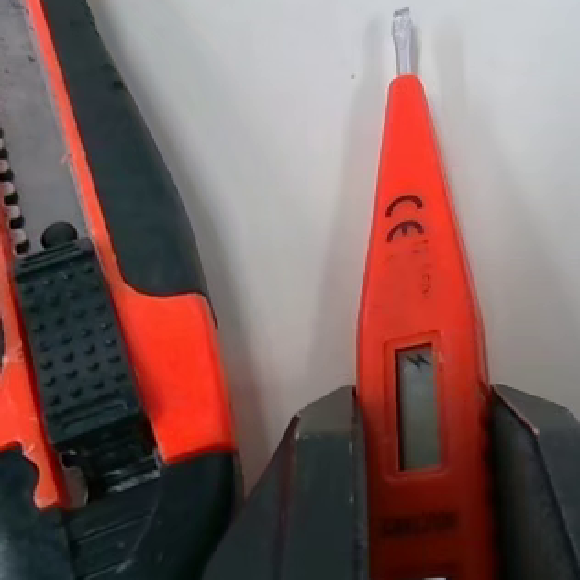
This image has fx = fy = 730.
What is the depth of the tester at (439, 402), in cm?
8.9
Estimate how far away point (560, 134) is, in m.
0.117
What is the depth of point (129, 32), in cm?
13.0
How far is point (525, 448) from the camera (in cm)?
7.8
